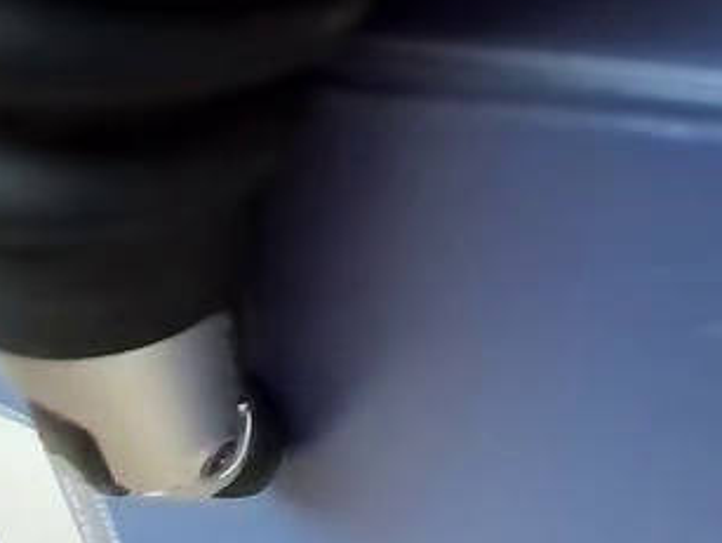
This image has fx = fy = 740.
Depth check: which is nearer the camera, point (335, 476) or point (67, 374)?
point (67, 374)

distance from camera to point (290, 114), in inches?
approximately 2.9 inches

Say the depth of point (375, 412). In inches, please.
approximately 3.6 inches

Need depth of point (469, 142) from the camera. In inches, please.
approximately 2.7 inches

